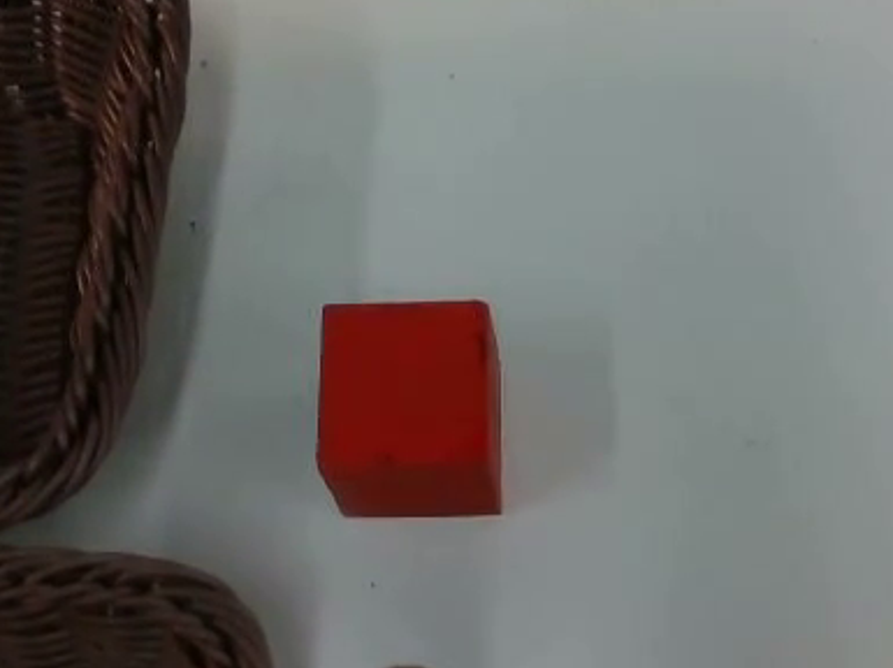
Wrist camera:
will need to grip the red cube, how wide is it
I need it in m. 0.050 m
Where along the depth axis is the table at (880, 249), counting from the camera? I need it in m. 0.457 m
